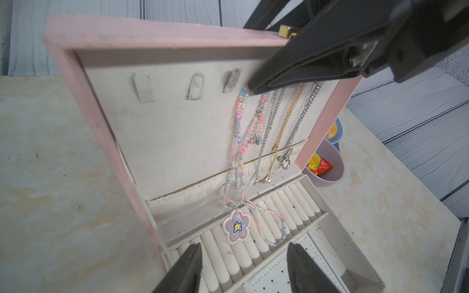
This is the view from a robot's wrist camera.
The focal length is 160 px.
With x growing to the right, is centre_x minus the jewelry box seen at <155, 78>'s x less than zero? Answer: no
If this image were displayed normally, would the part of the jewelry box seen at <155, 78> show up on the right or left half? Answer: left
